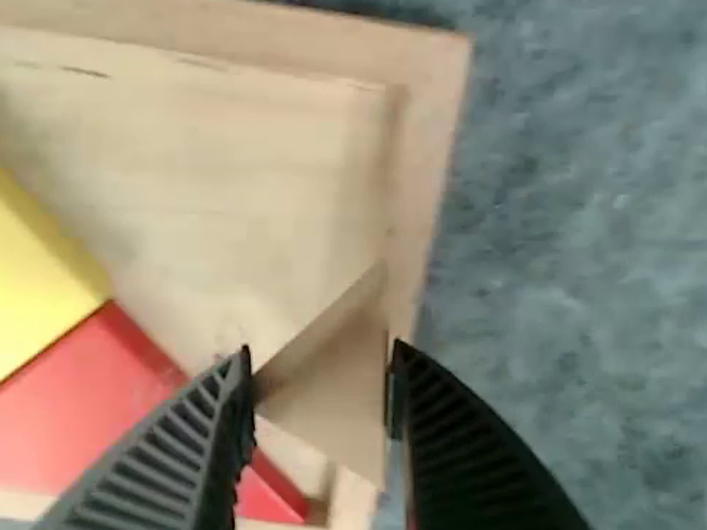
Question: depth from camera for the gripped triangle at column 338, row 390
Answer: About 4.7 inches from the camera.

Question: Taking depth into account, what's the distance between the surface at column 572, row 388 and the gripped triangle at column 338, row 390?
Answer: 2.4 inches

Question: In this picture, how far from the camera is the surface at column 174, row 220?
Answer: Approximately 5.3 inches.

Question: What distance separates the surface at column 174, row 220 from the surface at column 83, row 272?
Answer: Just about 0.9 inches.

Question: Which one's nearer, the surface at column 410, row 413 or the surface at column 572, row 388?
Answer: It looks like the surface at column 410, row 413 is nearer.

